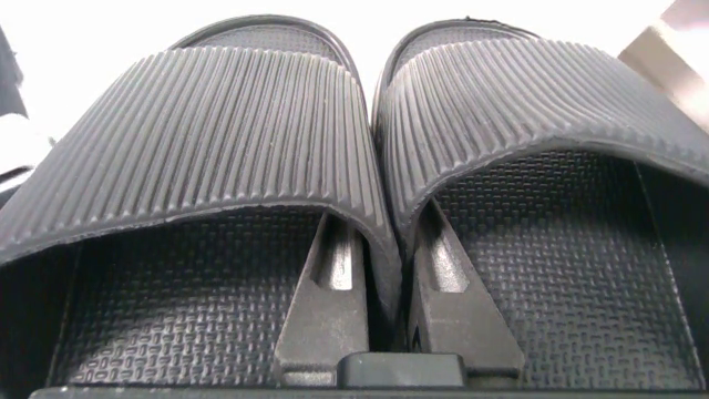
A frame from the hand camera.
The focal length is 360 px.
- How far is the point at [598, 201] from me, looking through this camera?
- 12.9 cm.
